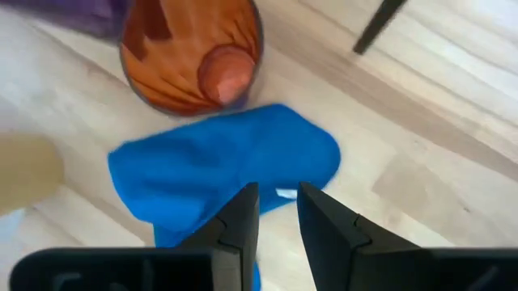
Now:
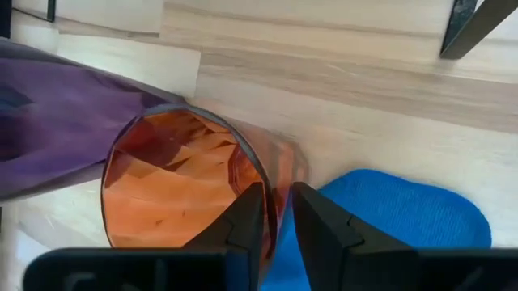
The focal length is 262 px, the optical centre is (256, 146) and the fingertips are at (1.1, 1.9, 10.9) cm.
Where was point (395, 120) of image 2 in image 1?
[316, 81]
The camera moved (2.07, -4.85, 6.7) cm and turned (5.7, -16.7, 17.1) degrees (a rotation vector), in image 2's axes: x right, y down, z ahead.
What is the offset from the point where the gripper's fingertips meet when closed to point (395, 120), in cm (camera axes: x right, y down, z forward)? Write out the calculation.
Match in image 1: (316, 81)
Lens distortion: small
With the camera's turn undone = (316, 81) rotated by (-5.7, 16.7, -17.1) degrees = (380, 75)
Disparity in y = 75 - 120 = -45 px
Pixels from centre = 75 - 146 = -71 px
Depth = (focal length · move down - pixels from centre · move ahead) / disparity = (262 · (-4.85) - (-71) · 6.7) / (-45) = (-1270.7 - (-475.7)) / (-45) = -795 / (-45) = 17.7 cm
Right of the camera = (x - centre x) · depth / focal length = (395 - 256) · 17.7 / 262 = 9.4 cm
Down from the camera = (y - centre y) · depth / focal length = (120 - 146) · 17.7 / 262 = -1.8 cm
From the fingertips = (right, down, depth) - fingertips = (9.4, -1.8, 17.7) - (1.1, 1.9, 10.9) = (8.3, -3.7, 6.8) cm
Between the fingers? no
